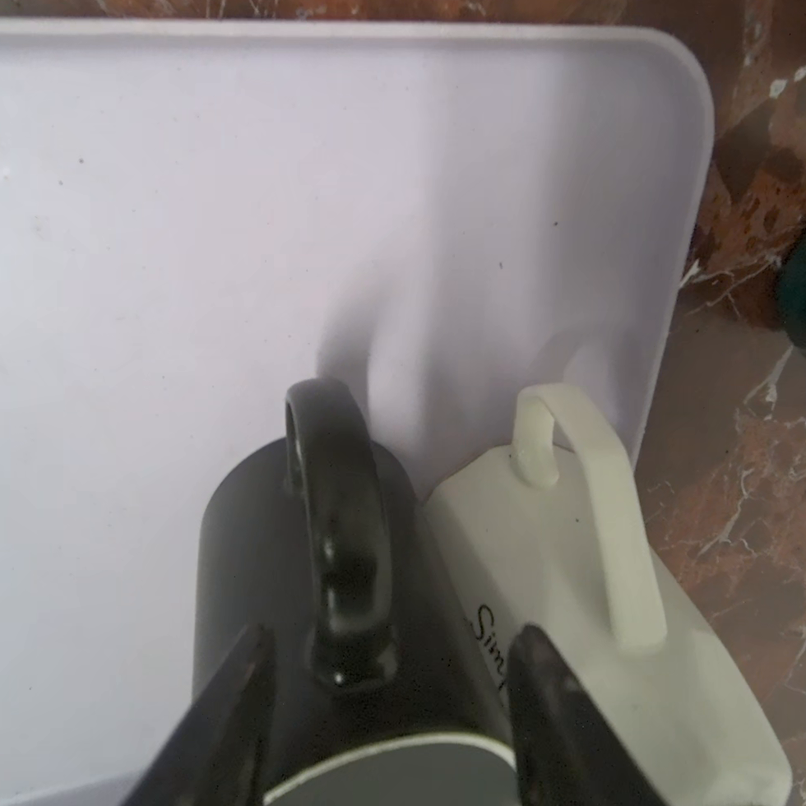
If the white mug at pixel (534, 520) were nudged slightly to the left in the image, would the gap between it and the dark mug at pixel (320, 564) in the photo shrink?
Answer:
yes
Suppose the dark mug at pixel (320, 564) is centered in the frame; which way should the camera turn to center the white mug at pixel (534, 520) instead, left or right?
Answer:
right
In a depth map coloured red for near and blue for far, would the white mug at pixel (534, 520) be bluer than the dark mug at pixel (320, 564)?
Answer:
yes
